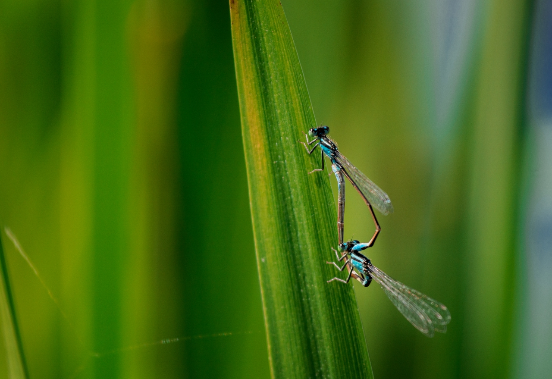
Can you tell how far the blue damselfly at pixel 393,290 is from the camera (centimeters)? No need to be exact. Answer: about 8 centimeters
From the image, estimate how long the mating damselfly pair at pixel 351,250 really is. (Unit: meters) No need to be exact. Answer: about 0.05 meters
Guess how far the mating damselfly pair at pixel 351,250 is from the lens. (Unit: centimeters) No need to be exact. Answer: about 8 centimeters
